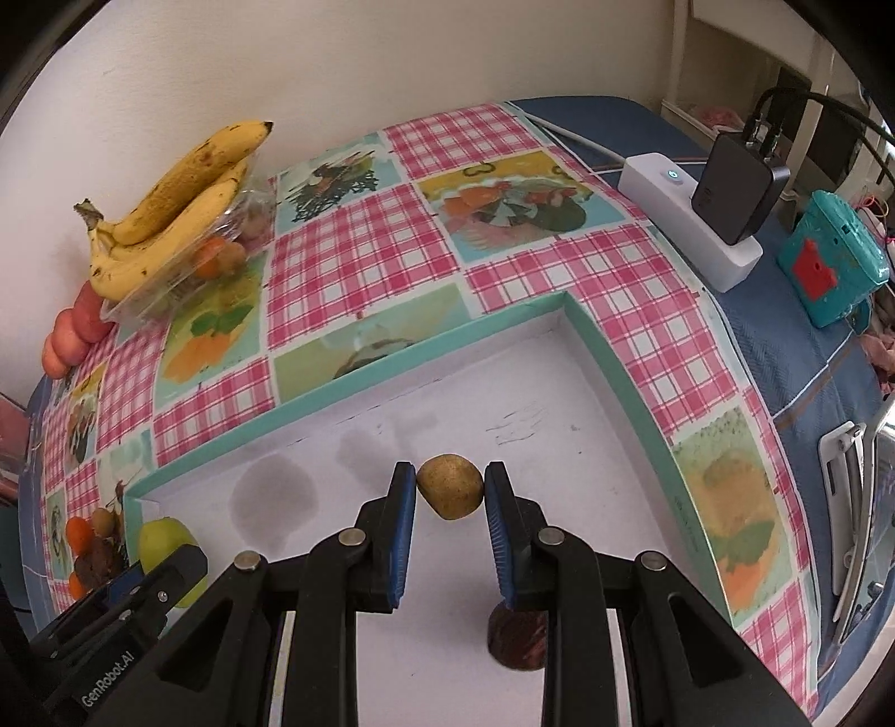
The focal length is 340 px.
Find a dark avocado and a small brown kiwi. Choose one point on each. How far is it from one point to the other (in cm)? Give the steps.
Dark avocado: at (518, 638), depth ≈ 9.4 cm
Small brown kiwi: at (451, 485), depth ≈ 11.8 cm
Offset across the image ≈ 5.8 cm
Depth offset = 11.8 - 9.4 = 2.4 cm
Straight-line distance = √(offset across the image² + depth offset²) = √(5.8² + 2.4²) = 6.3 cm
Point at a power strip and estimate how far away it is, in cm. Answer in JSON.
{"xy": [688, 224], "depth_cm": 16.3}
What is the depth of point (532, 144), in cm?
24.1
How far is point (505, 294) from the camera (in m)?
0.175
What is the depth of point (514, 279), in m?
0.177
